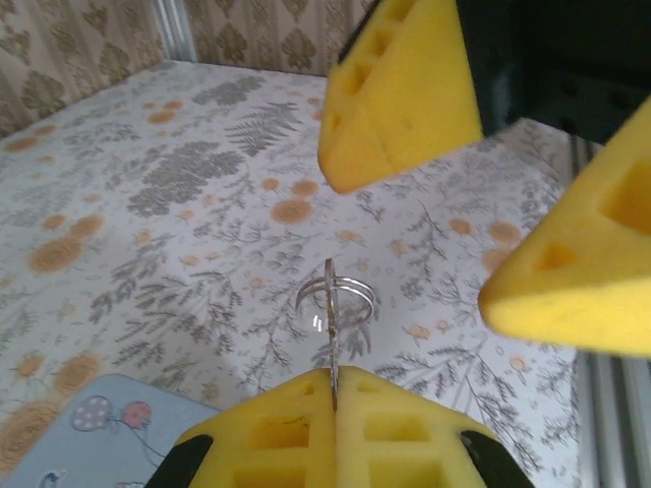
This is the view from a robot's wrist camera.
> Looking at this photo, would you say pixel (522, 351) is nearer to the camera than pixel (422, 459)?
no
> what depth is pixel (173, 192) at
Tell me briefly.
Maybe 16.8 inches.
> Distance of pixel (454, 57) from the lens? Tell me briefly.
Somewhere near 4.6 inches.
> the depth at pixel (83, 417)? Tell me briefly.
About 6.7 inches.
> Verify: pixel (433, 423) has smaller depth from the camera than pixel (23, 370).
yes
